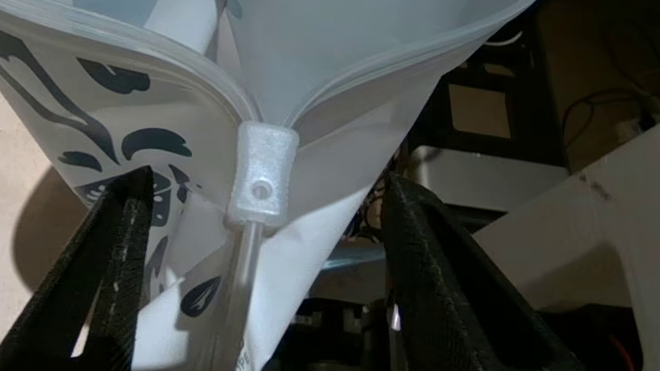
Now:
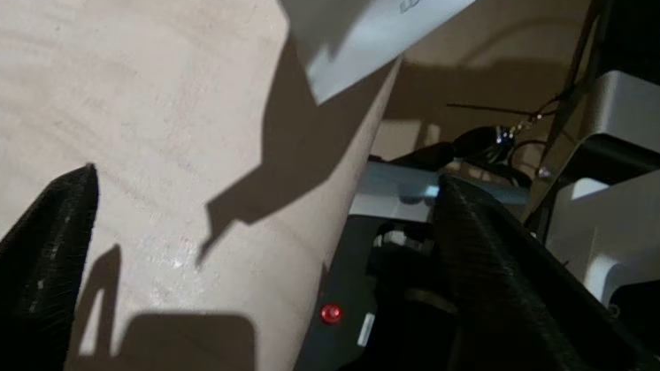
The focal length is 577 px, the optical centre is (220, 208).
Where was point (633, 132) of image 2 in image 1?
[457, 196]
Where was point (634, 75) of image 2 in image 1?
[437, 146]
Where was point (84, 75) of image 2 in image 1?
out of view
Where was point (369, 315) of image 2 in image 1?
out of view
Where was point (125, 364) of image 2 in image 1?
out of view
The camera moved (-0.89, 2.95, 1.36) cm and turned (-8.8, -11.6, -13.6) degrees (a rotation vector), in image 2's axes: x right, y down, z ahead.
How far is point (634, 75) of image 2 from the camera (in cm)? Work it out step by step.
In image 1: (437, 146)
Lens distortion: too large to triangulate
Depth by eye ≈ 40.8 cm
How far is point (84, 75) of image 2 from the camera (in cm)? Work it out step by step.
In image 1: out of view, so can't triangulate
Depth by eye ≈ 21.9 cm
